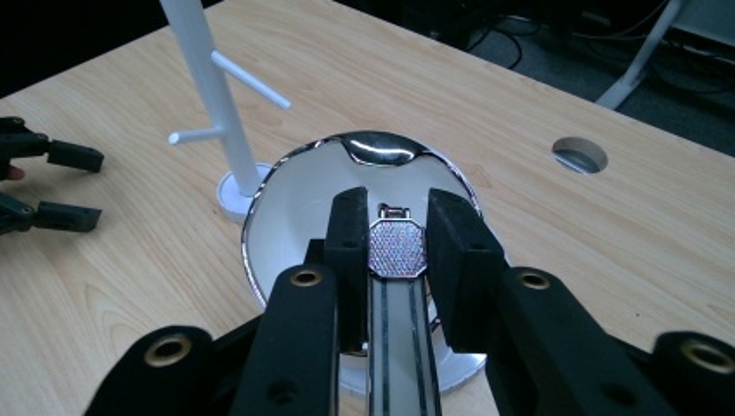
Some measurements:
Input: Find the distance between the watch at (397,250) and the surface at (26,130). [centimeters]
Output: 38.7 cm
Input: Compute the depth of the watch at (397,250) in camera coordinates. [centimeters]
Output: 10.3 cm
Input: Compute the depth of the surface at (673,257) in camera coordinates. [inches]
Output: 11.2 in
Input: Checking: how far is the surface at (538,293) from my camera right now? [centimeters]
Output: 6.7 cm
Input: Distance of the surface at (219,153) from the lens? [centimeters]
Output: 37.1 cm
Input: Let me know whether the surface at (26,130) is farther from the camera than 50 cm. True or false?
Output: false
